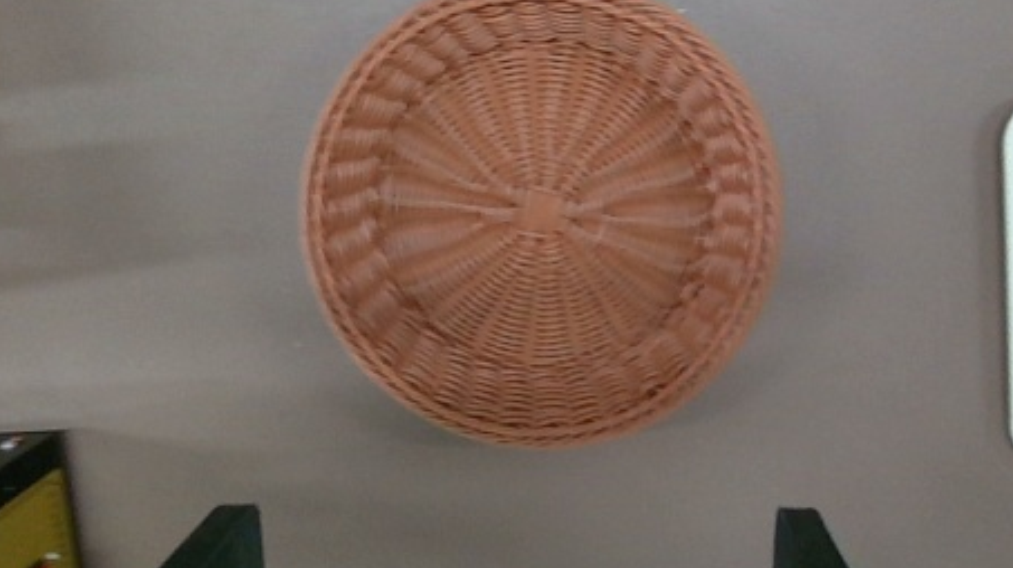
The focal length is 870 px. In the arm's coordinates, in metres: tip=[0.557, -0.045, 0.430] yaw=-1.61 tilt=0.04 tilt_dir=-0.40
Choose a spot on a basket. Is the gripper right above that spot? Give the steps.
Basket: pixel (542, 209)
Going straight down, the gripper lands at: (558, 241)
Gap right in the image ≈ -0.010 m
Gap up in the image ≈ 0.023 m
Image right, in the arm's axes = (cos(yaw), sin(yaw)) = (cos(-1.61), sin(-1.61)) = (-0.039, -0.999)
Image up, in the arm's axes = (-sin(yaw), cos(yaw)) = (0.999, -0.039)
Move = gap right × image right + gap up × image up = -0.010 × (-0.039, -0.999) + 0.023 × (0.999, -0.039) = (0.023, 0.009) m
Target = tip + move = (0.557, -0.045) + (0.023, 0.009) = (0.580, -0.036) m
Distance to move = √(0.023² + 0.009²) = 0.025 m
Lined up (within 0.02 m)? 0.025 ≥ 0.02, so no
